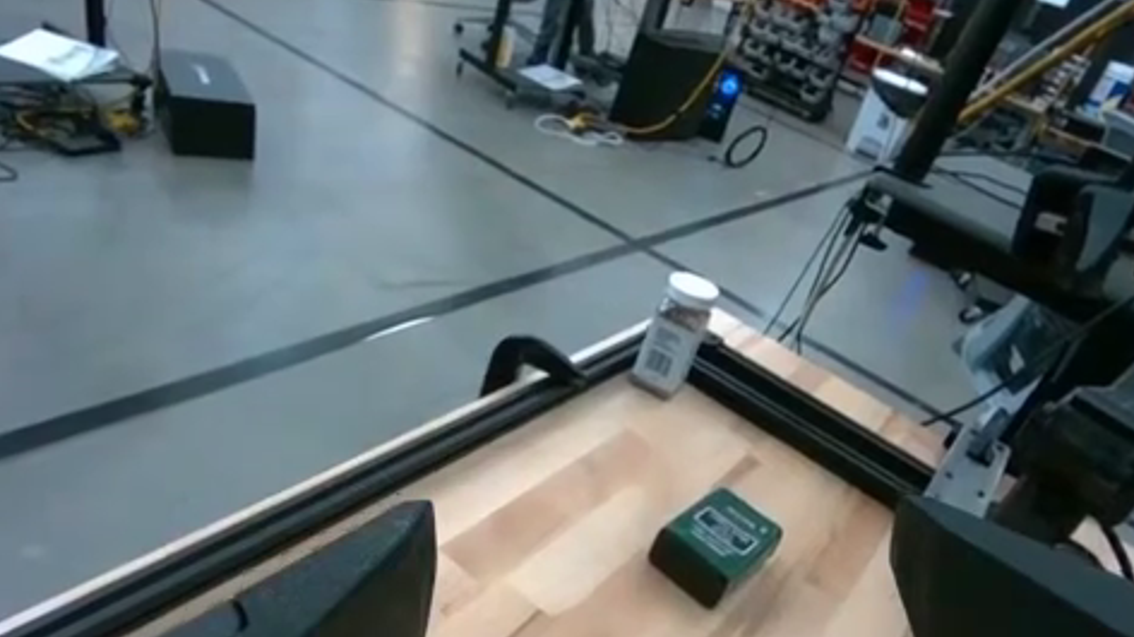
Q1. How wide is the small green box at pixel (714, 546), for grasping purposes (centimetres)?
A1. 6.2

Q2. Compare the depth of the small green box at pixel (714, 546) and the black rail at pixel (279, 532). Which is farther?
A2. small green box

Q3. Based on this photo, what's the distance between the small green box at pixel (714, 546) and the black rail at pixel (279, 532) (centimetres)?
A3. 27.2

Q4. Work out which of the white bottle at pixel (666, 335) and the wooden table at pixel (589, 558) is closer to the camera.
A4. wooden table

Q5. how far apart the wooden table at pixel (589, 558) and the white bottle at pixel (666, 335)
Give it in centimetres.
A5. 24.1

